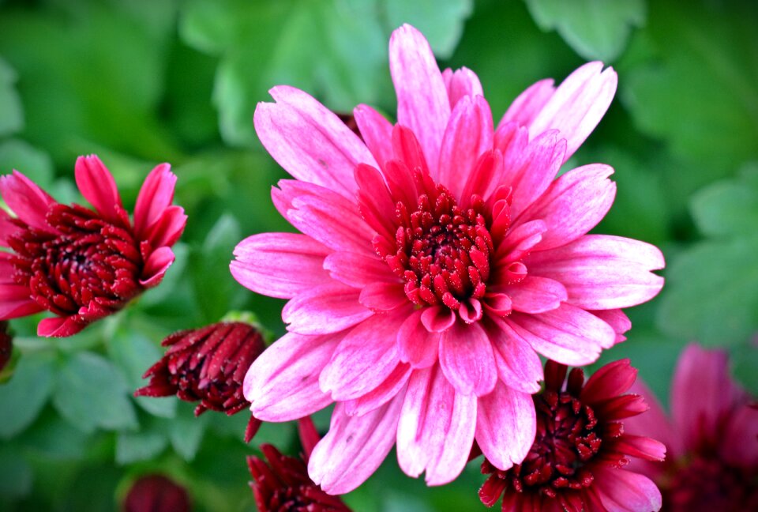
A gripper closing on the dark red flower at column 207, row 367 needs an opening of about 0.7 in.
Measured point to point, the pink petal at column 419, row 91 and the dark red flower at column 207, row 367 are 1.8 in apart.
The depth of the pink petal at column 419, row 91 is 6.1 in.
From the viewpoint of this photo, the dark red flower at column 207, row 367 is 6.1 in away.
